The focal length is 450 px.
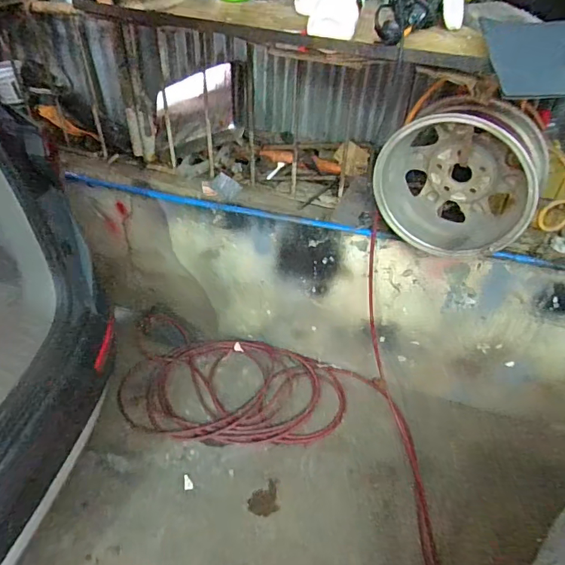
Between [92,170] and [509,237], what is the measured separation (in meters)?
1.50

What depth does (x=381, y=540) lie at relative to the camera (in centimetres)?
148.2

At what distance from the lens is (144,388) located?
1.85 meters

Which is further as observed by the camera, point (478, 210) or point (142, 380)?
point (142, 380)

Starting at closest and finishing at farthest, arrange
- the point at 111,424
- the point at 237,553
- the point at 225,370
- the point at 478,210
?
1. the point at 478,210
2. the point at 237,553
3. the point at 111,424
4. the point at 225,370

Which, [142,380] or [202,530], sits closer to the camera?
[202,530]

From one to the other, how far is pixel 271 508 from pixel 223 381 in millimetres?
518

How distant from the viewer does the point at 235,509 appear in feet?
5.14

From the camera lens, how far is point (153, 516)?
151.9 centimetres

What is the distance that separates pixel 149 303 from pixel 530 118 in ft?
5.28

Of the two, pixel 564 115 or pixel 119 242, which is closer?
pixel 564 115

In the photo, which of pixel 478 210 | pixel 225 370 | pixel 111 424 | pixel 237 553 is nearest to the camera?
pixel 478 210

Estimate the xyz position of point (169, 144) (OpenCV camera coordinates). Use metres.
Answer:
(-0.406, -0.494, 1.570)

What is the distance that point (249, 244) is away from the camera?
163.5cm

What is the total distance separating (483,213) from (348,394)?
95.2 centimetres

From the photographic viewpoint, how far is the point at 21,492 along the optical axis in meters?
1.06

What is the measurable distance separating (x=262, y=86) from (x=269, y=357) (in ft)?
3.54

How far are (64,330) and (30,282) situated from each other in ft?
0.53

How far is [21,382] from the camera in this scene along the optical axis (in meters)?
1.06

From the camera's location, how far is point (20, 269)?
3.970 ft

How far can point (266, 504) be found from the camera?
156.9 cm

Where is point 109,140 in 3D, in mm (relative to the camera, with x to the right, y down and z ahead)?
(-671, -551, 1682)

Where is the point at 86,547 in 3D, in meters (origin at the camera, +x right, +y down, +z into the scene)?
(-0.618, 0.829, 1.447)
